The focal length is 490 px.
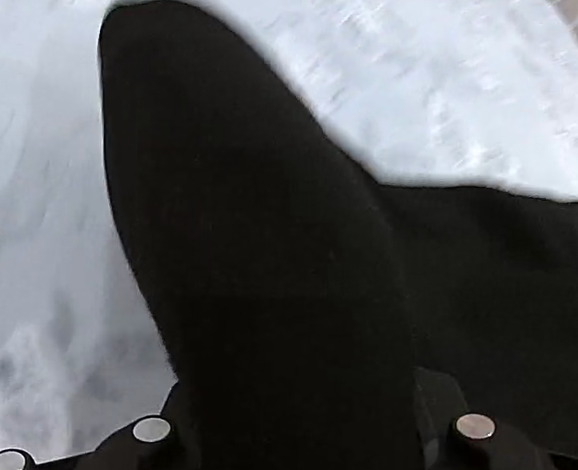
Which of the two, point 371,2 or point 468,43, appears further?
point 468,43

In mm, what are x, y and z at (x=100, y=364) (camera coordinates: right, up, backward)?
(-78, -54, -189)

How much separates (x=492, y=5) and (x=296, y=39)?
0.51 m

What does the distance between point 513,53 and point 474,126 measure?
273mm

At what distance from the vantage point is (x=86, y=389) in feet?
0.59

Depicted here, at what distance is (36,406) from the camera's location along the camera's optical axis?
168 millimetres

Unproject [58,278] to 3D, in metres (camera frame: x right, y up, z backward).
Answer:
(-0.100, -0.020, -0.196)

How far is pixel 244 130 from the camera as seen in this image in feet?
0.44

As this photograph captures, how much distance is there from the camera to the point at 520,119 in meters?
0.50

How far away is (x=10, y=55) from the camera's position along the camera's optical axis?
23.0 centimetres

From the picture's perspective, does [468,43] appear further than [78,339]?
Yes

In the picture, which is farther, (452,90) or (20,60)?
(452,90)

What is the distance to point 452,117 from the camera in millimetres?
423

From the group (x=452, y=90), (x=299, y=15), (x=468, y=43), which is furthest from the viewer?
(x=468, y=43)

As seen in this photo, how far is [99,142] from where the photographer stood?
0.24 metres

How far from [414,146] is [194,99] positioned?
263 mm

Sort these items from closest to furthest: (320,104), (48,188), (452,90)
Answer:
(48,188) < (320,104) < (452,90)

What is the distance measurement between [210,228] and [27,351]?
0.387ft

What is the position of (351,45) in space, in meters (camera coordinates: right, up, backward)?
(0.053, 0.161, -0.395)

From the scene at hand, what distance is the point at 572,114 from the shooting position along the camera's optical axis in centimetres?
63.0

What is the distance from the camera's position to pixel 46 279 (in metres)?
0.19

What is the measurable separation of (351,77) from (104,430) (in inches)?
12.01
